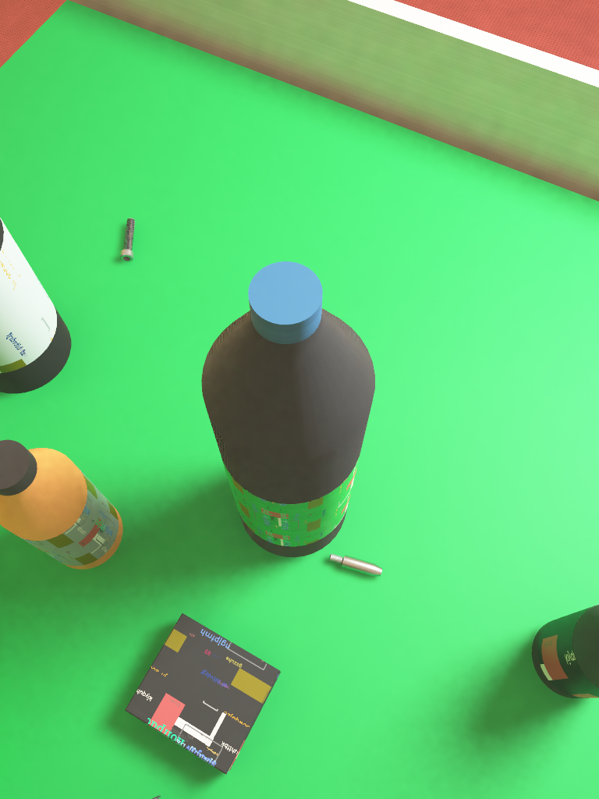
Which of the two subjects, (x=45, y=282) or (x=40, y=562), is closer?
(x=40, y=562)

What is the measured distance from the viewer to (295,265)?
0.921ft

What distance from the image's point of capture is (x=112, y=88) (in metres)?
0.750

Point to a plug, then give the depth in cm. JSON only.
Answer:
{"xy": [357, 565], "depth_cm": 52.9}

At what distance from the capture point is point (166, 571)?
1.761 feet

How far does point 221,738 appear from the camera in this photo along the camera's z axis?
0.465 meters

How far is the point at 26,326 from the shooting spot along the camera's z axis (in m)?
0.534

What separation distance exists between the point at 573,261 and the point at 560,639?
36.5 centimetres

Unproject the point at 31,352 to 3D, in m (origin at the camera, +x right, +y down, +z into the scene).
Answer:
(-0.218, -0.038, 0.558)

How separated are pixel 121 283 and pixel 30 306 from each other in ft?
0.426

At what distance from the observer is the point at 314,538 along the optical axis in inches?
19.50

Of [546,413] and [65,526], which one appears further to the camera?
[546,413]

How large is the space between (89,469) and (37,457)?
0.152 meters

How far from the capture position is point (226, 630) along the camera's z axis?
0.519m

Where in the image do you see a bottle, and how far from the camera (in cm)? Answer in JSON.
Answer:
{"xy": [56, 506], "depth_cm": 42.6}

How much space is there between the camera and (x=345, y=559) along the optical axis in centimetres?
53.1

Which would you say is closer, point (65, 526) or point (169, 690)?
point (65, 526)

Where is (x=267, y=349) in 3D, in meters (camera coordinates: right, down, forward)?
(-0.014, -0.021, 0.292)

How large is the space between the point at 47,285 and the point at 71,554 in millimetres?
278
